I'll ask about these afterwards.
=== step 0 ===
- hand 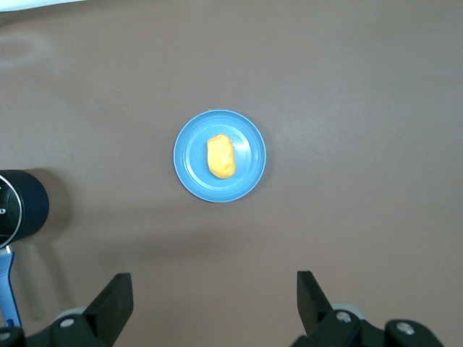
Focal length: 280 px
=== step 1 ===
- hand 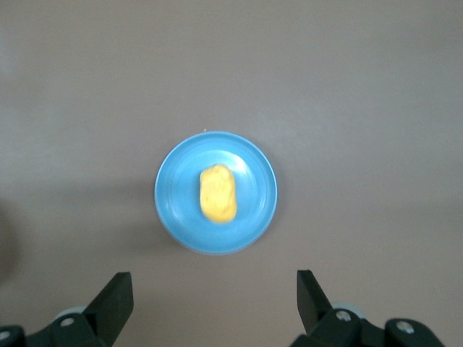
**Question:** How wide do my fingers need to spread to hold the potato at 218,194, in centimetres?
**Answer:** 5.5 cm.

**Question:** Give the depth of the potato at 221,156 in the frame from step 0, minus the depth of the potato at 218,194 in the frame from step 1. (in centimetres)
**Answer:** 14.2 cm.

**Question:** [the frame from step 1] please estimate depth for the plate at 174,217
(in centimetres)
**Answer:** 46.2 cm.

